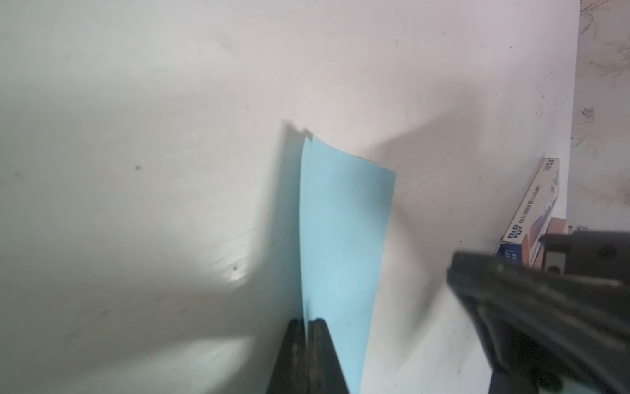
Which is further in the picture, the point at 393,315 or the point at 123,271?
the point at 393,315

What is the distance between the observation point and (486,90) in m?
0.198

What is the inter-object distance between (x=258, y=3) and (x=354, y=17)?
4.1 centimetres

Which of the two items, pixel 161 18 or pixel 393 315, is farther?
pixel 393 315

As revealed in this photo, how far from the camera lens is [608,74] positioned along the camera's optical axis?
537 millimetres

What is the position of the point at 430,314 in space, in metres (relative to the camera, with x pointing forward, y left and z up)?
(0.175, -0.069, -0.066)

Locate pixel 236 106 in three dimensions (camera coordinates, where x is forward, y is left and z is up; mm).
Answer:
(73, 21, 23)

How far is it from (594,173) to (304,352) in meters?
0.791

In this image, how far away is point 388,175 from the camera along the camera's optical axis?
0.411 ft

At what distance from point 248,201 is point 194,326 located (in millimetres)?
34

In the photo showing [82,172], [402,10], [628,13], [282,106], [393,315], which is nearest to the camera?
[82,172]

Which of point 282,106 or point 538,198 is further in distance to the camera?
point 538,198

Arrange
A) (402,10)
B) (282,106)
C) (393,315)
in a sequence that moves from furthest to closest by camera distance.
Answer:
(393,315)
(402,10)
(282,106)

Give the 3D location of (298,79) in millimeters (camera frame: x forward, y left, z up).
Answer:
(85, 5, 35)

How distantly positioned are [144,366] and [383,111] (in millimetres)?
111

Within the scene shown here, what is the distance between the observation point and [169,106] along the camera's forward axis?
0.063m

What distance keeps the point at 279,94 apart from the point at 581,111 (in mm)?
766

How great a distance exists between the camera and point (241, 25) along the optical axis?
0.070 m

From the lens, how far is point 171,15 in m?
0.059

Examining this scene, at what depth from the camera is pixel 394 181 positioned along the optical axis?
0.129 metres

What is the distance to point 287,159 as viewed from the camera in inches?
3.45

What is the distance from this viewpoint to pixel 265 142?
3.19 inches

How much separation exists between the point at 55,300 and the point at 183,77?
0.167ft
